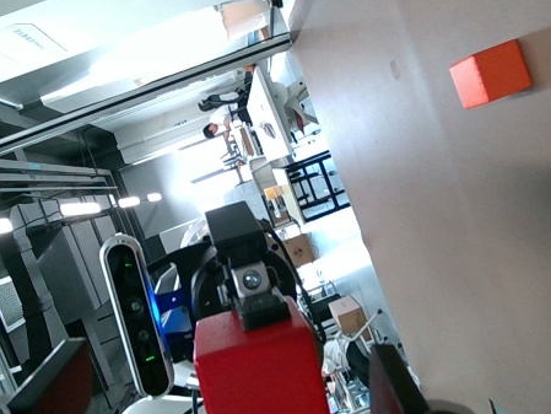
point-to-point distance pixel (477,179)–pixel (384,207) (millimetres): 493
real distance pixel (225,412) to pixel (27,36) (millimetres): 3030
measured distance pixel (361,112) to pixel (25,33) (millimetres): 2450
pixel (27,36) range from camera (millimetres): 2702
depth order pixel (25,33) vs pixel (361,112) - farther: pixel (25,33)
